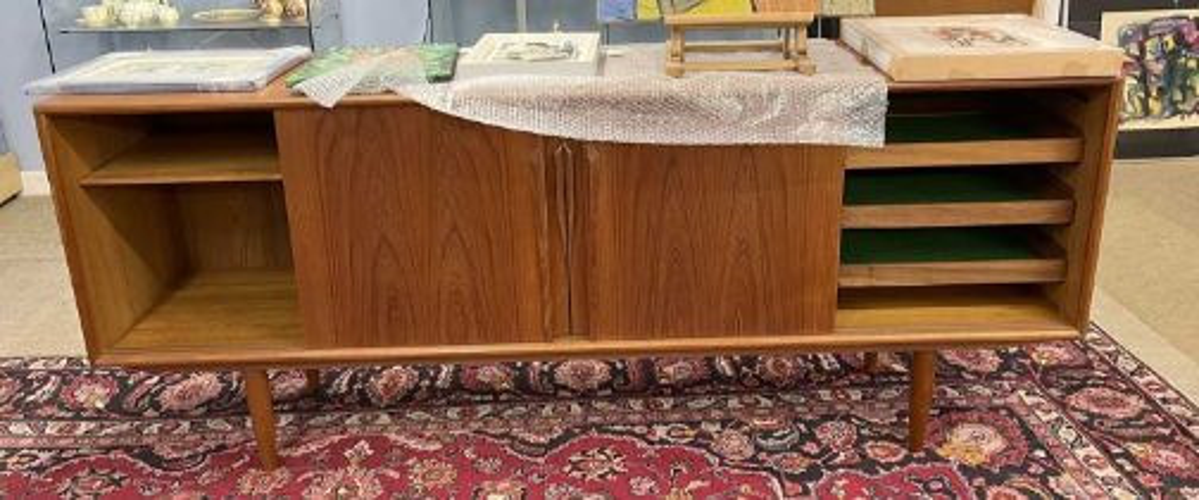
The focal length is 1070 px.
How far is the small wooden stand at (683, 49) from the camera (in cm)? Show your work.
Opposite edges: (666, 47), (807, 43)
Actual size ≈ 21.0 cm
Apparent size = √((807 - 666)² + (47 - 43)²) = 141 px
Distance = focal length × actual size / apparent size = 1070 × 21.0 / 141 = 159.4 cm
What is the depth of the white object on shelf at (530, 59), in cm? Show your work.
Opposite edges: (458, 59), (600, 54)
Actual size ≈ 22.9 cm
Apparent size = √((600 - 458)² + (59 - 54)²) = 142 px
Distance = focal length × actual size / apparent size = 1070 × 22.9 / 142 = 172.6 cm
